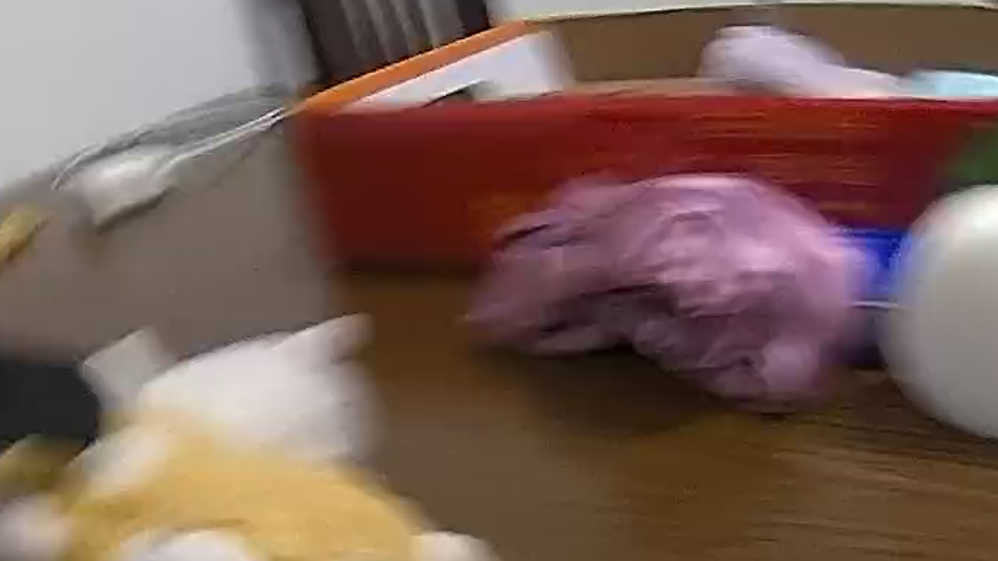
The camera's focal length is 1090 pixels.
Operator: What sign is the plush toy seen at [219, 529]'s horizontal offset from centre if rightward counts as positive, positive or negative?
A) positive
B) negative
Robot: B
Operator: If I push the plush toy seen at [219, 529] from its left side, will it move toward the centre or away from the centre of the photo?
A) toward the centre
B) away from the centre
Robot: A
